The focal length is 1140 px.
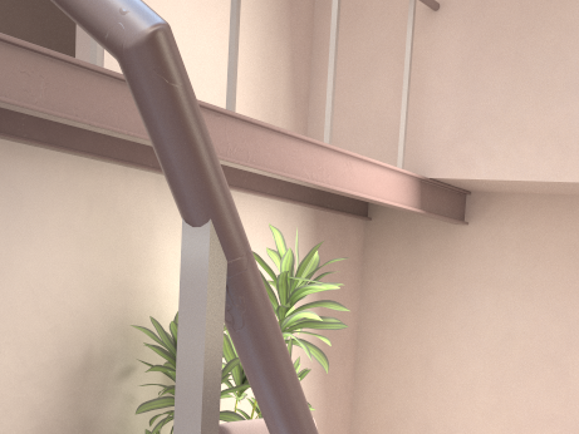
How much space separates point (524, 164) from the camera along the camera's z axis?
659cm

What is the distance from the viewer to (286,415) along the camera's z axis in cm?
117

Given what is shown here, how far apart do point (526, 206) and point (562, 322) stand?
765mm

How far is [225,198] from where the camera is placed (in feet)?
3.46

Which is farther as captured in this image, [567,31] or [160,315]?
[567,31]

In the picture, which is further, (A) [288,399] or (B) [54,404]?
(B) [54,404]

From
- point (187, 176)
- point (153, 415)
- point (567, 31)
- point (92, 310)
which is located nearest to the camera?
point (187, 176)

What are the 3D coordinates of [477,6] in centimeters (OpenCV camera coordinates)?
(107, -115, 682)

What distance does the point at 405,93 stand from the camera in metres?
6.63

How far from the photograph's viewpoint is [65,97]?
419 centimetres

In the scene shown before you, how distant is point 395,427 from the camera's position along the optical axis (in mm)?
7559

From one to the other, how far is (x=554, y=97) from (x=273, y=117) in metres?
1.61

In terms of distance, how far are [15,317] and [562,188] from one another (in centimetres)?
336

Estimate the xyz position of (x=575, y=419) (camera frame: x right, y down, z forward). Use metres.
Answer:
(1.78, 1.23, 6.95)

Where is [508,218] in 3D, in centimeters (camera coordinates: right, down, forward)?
(138, 0, 732)

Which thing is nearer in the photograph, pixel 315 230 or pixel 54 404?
pixel 54 404

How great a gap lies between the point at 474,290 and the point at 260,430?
9.23 ft

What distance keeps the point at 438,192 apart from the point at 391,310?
0.98 metres

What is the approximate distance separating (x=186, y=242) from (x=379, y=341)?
6699 mm

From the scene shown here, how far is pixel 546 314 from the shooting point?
7.12m

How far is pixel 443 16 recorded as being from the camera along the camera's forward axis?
6921mm

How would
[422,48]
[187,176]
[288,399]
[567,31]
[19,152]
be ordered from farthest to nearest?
[422,48]
[567,31]
[19,152]
[288,399]
[187,176]

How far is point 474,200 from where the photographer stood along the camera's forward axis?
24.4 ft
